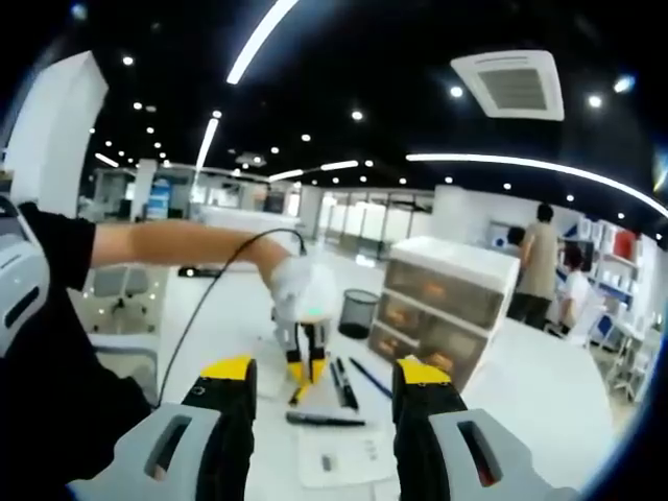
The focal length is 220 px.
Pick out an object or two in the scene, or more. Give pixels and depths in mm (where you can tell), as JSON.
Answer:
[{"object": "black pen", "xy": [326, 420], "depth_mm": 230}, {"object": "black mesh bin", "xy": [360, 313]}, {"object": "notebook", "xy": [344, 454]}, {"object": "desk", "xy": [543, 386]}, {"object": "yellow pen", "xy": [301, 390], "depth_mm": 283}]

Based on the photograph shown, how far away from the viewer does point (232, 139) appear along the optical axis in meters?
3.988

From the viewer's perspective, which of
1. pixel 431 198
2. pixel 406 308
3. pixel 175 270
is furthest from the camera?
pixel 431 198

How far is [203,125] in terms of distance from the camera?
129.67 inches

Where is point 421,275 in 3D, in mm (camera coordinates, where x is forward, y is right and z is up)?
(339, 150, -26)

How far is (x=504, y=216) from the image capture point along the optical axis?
3597 millimetres

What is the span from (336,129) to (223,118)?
82.15 inches

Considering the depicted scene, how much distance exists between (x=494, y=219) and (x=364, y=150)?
10.375ft

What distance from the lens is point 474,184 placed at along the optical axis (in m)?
3.926

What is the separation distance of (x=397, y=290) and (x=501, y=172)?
4680 mm

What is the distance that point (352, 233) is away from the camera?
5.069 m

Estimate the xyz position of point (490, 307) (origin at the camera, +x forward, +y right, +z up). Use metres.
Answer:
(0.243, 0.224, -0.068)

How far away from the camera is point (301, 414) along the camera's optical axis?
23.5 cm

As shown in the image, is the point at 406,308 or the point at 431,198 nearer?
the point at 406,308

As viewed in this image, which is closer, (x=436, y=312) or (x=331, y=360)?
(x=436, y=312)

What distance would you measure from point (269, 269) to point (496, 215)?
16.920 feet

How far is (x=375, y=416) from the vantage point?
0.247 m

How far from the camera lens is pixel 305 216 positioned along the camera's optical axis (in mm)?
5032
